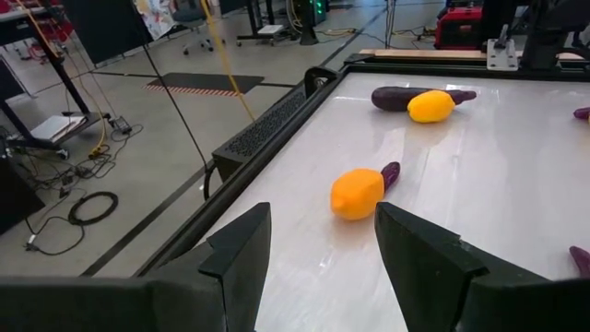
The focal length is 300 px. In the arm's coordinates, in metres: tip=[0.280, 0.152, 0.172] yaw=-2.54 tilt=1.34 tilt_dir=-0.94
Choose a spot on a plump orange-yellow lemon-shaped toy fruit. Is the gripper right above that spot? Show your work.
Plump orange-yellow lemon-shaped toy fruit: at (430, 106)
Going straight down, the gripper lands: below the image
Offset right in the image: about 0.183 m
Offset up in the image: about 0.361 m
Image right, in the arm's axes = (cos(yaw), sin(yaw)) = (cos(-2.54), sin(-2.54)) = (-0.824, -0.566)
Image up, in the arm's axes = (-sin(yaw), cos(yaw)) = (0.566, -0.824)
Move = offset right * image right + offset up * image up = 0.183 * (-0.824, -0.566) + 0.361 * (0.566, -0.824) = (0.054, -0.401) m
New position = tip + move = (0.280, 0.152) + (0.054, -0.401) = (0.334, -0.249) m
Length of the move = sqrt(0.054^2 + (-0.401)^2) = 0.405 m
Lined up (within 0.02 m)? 0.405 >= 0.02, so no
